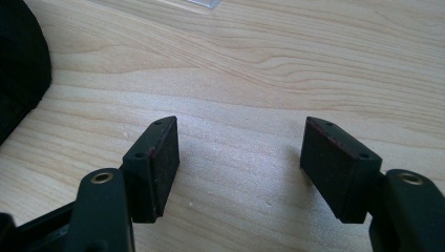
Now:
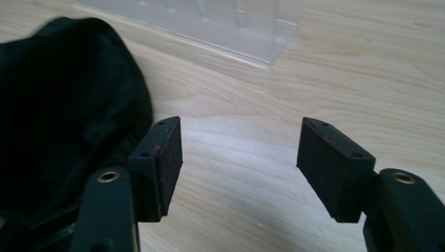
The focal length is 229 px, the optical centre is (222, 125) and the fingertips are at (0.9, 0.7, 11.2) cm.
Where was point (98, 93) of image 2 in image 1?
out of view
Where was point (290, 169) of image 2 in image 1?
[232, 130]
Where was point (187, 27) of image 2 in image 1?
out of view
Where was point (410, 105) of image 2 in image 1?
[371, 51]
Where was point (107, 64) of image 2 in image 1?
out of view
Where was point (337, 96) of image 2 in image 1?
[290, 43]
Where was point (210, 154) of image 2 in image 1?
[126, 118]
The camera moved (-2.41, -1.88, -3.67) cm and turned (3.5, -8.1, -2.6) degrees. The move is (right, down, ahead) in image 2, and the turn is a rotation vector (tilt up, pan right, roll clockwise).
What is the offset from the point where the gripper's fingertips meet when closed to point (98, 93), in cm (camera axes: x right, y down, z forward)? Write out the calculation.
In image 1: out of view, so can't triangulate
Depth ≈ 19.5 cm
Right of the camera = (x - centre x) · depth / focal length = (98 - 222) · 19.5 / 229 = -10.6 cm
Down from the camera = (y - centre y) · depth / focal length = (93 - 125) · 19.5 / 229 = -2.7 cm
Offset = (right, down, depth) - fingertips = (-10.6, -2.7, 19.5) - (0.9, 0.7, 11.2) = (-11.5, -3.4, 8.3) cm
Between the fingers? no
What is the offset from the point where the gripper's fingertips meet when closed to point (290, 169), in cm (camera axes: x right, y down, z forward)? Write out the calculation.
In image 1: (232, 130)
Lens distortion: small
With the camera's turn undone = (232, 130) rotated by (-3.5, 8.1, 2.6) degrees = (264, 145)
Shift in x = 264 - 290 = -26 px
Pixels from centre = 264 - 222 = 42 px
Depth = (focal length · move right - pixels from centre · move ahead) / shift = (229 · (-2.41) - 42 · (-3.67)) / (-26) = (-551.89 - (-154.14)) / (-26) = -397.75 / (-26) = 15.3 cm
Right of the camera = (x - centre x) · depth / focal length = (290 - 222) · 15.3 / 229 = 4.5 cm
Down from the camera = (y - centre y) · depth / focal length = (169 - 125) · 15.3 / 229 = 2.9 cm
Offset = (right, down, depth) - fingertips = (4.5, 2.9, 15.3) - (0.9, 0.7, 11.2) = (3.6, 2.2, 4.1) cm
Between the fingers? no
